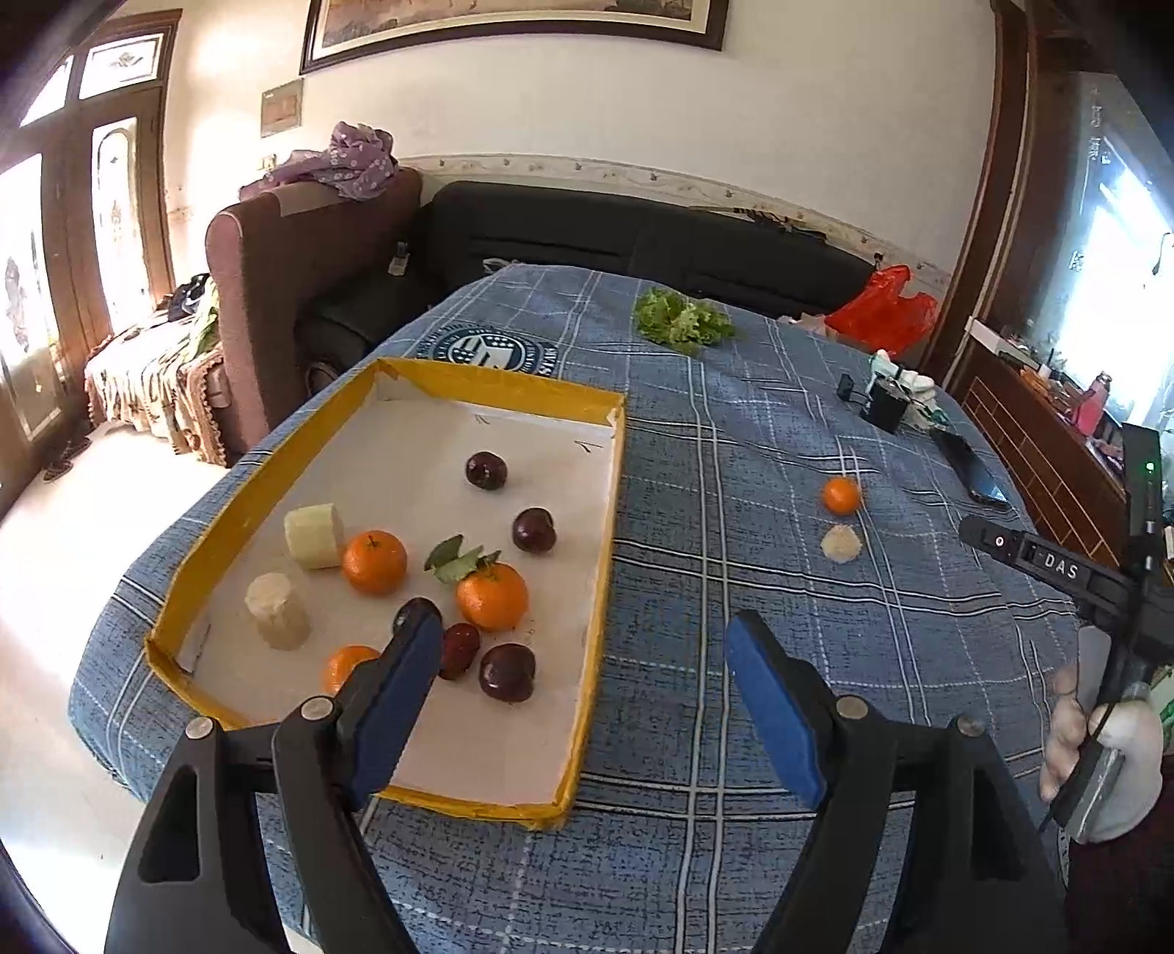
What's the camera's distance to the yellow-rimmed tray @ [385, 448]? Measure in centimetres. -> 32.6 cm
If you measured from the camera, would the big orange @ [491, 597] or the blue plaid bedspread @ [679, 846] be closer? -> the blue plaid bedspread
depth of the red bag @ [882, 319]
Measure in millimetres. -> 1025 mm
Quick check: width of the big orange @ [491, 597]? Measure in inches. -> 1.4 in
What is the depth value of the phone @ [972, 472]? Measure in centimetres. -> 42.5 cm
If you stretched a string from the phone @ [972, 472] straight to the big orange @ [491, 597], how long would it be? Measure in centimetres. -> 59.3 cm
